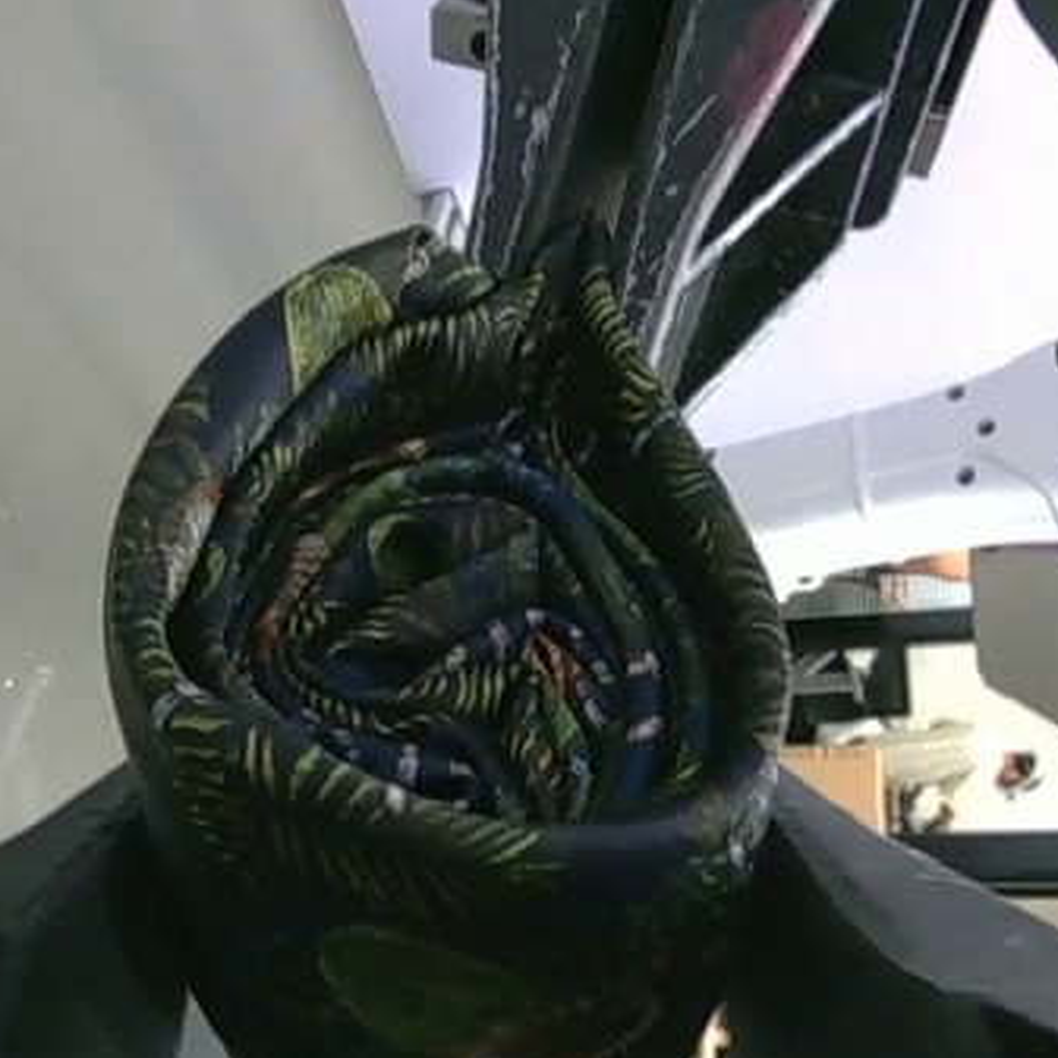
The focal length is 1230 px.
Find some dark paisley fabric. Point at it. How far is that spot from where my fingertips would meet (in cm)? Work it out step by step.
Where the fingertips would meet: pixel (449, 759), depth ≈ 14.9 cm
Dark paisley fabric: pixel (448, 653), depth ≈ 11.2 cm
Forward = object depth - fingertip depth = 11.2 - 14.9 = -3.7 cm
Right of the fingertips ≈ 0.0 cm
Down from the fingertips ≈ -1.4 cm
Total distance = √(forward² + right² + down²) = √((-3.7)² + 0.0² + (-1.4)²) = 4.0 cm
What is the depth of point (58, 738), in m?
0.404
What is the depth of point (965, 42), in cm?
16.7
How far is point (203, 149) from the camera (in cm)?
52.0
